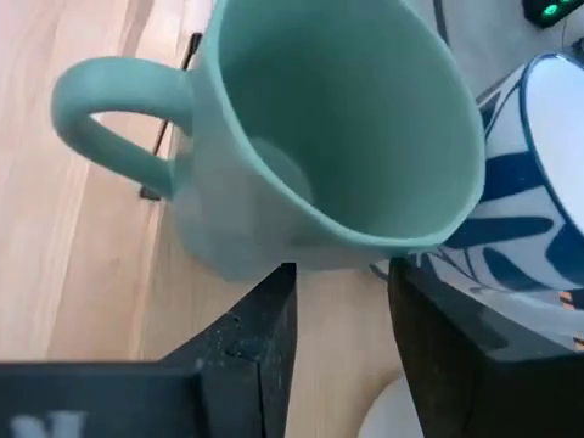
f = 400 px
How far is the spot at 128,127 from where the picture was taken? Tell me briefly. The camera is 32.6 cm from the spot at 128,127.
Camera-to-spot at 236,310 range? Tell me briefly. 7.6 cm.
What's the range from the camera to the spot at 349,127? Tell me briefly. The camera is 15.5 cm from the spot at 349,127.
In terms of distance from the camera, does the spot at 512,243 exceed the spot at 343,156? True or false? False
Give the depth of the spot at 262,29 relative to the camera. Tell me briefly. The depth is 12.3 cm.
